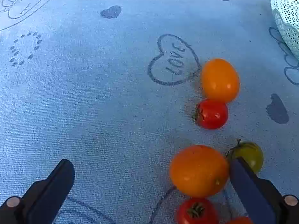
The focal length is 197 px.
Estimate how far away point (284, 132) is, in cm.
16.5
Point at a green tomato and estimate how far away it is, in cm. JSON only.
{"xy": [248, 154], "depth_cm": 12.6}
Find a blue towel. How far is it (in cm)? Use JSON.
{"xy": [77, 85], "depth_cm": 18.0}
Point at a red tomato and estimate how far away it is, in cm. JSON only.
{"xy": [211, 114], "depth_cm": 15.2}
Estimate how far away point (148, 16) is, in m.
0.26
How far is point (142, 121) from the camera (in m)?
0.17
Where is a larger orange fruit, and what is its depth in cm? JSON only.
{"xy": [198, 170], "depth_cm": 10.9}
